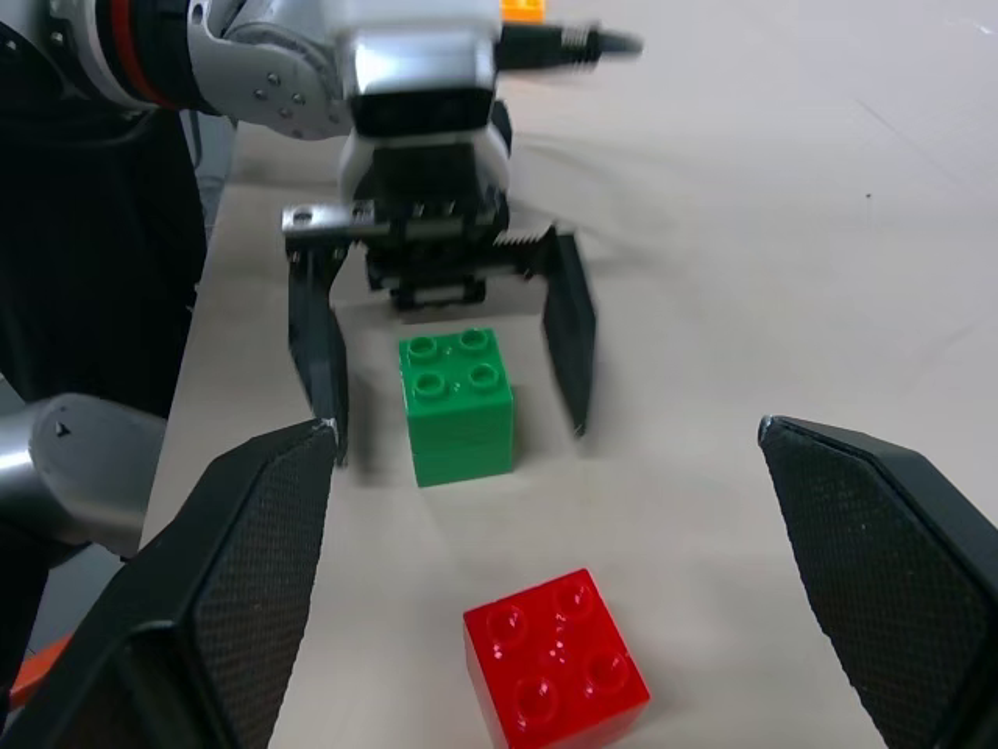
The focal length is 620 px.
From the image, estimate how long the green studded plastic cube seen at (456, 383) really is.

about 1.8 inches

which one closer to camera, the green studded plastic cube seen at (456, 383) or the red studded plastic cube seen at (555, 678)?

the red studded plastic cube

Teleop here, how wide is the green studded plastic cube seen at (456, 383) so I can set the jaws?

about 1.2 inches

